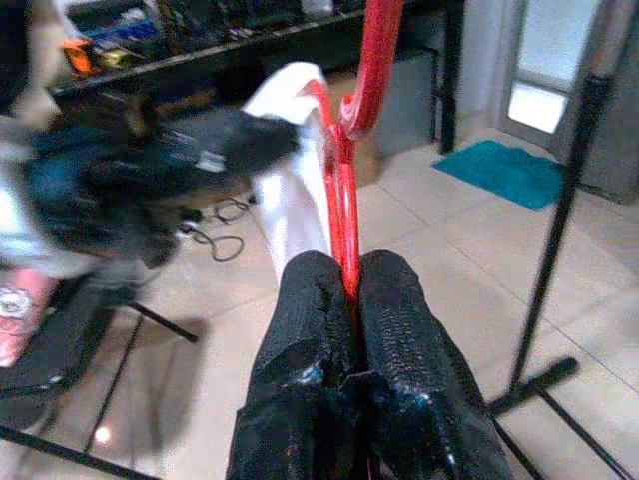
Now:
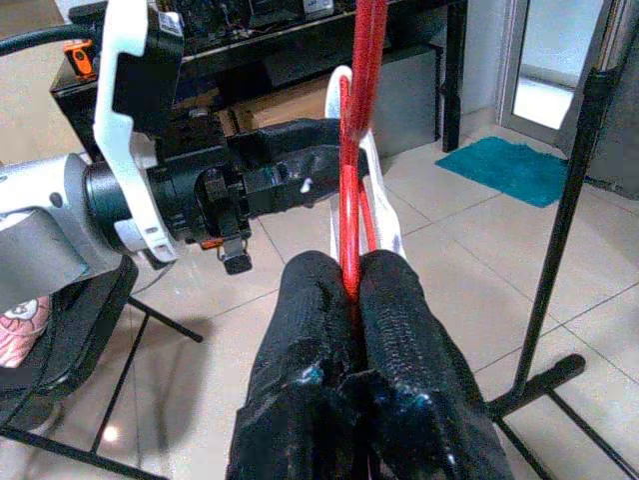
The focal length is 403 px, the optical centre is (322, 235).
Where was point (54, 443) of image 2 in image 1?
[45, 443]
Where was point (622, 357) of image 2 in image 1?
[616, 361]
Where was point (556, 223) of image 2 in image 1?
[553, 227]
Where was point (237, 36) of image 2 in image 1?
[234, 36]
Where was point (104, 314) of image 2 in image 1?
[99, 313]
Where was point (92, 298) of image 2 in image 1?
[86, 297]
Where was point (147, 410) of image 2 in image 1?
[141, 410]
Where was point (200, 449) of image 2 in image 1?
[194, 450]
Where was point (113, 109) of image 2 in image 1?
moved
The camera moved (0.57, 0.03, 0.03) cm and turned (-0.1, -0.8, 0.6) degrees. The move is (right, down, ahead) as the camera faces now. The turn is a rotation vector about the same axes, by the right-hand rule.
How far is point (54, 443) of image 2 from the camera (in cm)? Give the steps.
Same point in image 1: (45, 443)
Lens distortion: small
Without the rotation = (45, 443) rotated by (0.1, 0.8, -0.6) degrees = (56, 443)
Shift in x = 56 - 54 = 2 px, too small to triangulate
Estimated depth: about 83.5 cm
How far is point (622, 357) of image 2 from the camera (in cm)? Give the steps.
Same point in image 1: (616, 361)
Lens distortion: small
Without the rotation = (616, 361) rotated by (0.1, 0.8, -0.6) degrees = (626, 358)
Shift in x = 626 - 622 = 4 px, too small to triangulate
Estimated depth: about 92.2 cm
